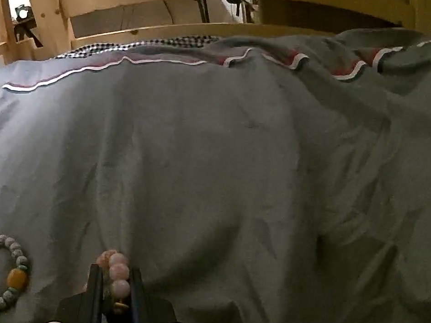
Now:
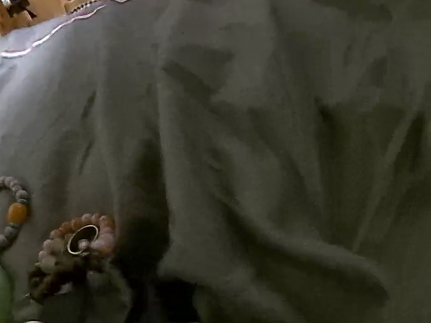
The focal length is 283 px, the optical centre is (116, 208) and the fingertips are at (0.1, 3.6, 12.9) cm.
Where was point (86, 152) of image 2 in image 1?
[84, 231]
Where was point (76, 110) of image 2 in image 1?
[80, 179]
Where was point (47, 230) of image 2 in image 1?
[47, 305]
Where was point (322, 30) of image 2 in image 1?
[327, 139]
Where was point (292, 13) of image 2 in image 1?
[303, 117]
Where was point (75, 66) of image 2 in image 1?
[82, 126]
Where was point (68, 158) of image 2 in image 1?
[69, 233]
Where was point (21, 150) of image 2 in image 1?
[22, 208]
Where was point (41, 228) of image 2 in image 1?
[41, 301]
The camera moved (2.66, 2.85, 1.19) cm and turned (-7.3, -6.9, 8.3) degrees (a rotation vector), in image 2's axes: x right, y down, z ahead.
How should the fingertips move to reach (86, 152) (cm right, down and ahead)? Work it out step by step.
Same point in image 1: (84, 231)
Lens distortion: small
With the camera's turn undone = (84, 231) rotated by (7.3, 6.9, -8.3) degrees = (119, 197)
Disparity in y = 197 − 152 = 45 px
Pixels from centre = 197 − 208 = -11 px
Depth = (focal length × move down − pixels from centre × move ahead) / disparity = (283 × 2.85 − (-11) × 1.19) / 45 = (806.55 − (-13.09)) / 45 = 819.64 / 45 = 18.2 cm
Right of the camera = (x − centre x) × depth / focal length = (86 − 116) × 18.2 / 283 = -1.9 cm
Down from the camera = (y − centre y) × depth / focal length = (152 − 208) × 18.2 / 283 = -3.6 cm
Offset = (right, down, depth) − fingertips = (-1.9, -3.6, 18.2) − (0.1, 3.6, 12.9) = (-2.0, -7.2, 5.3) cm
Is that point where the fingertips would close? no
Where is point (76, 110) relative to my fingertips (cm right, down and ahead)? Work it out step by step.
Same point in image 1: (80, 179)
Lens distortion: too large to triangulate
Depth by eye ≈ 21.2 cm
Right of the camera ≈ -3.1 cm
Down from the camera ≈ -7.7 cm
Offset = (right, down, depth) − fingertips = (-3.1, -7.7, 21.2) − (0.1, 3.6, 12.9) = (-3.2, -11.3, 8.3) cm
Is that point where the fingertips would close? no
